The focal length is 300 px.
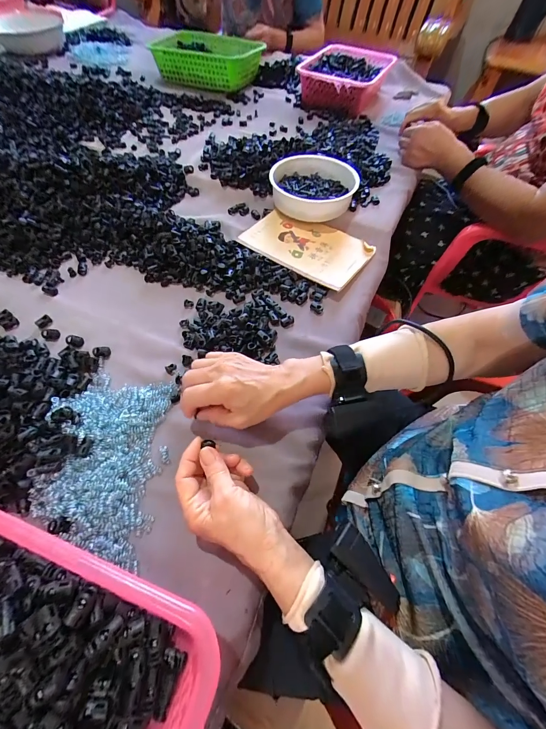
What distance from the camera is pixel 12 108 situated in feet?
1.972

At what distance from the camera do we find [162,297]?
47.6 centimetres

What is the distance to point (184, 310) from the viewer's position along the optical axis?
0.454m

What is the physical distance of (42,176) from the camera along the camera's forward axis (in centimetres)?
50.8

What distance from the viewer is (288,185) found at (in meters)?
0.583

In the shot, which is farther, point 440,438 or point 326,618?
point 440,438

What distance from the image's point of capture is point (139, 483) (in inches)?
12.59

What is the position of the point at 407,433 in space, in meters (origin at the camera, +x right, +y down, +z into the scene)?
(0.172, 0.088, 0.385)

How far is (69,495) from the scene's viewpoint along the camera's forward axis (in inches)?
11.96

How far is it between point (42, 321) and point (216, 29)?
1919mm

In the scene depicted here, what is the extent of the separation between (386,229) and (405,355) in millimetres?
345

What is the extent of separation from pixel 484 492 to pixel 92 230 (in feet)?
2.138

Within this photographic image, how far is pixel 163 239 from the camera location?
48.5 cm

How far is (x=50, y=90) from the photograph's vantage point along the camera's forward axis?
66.4 cm

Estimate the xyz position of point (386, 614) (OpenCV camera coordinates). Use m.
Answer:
(0.097, 0.213, 0.257)

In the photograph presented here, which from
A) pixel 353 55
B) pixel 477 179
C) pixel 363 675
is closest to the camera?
pixel 363 675

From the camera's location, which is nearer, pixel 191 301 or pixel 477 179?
pixel 191 301

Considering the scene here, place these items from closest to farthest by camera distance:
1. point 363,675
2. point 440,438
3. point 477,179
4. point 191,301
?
1. point 363,675
2. point 440,438
3. point 191,301
4. point 477,179

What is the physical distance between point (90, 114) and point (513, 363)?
0.951 metres

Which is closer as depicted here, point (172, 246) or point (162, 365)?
point (162, 365)

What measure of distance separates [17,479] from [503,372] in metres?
0.511

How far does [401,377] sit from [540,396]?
0.400ft

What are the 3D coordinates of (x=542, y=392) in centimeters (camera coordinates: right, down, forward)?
(20.0, 2.0, 22.3)
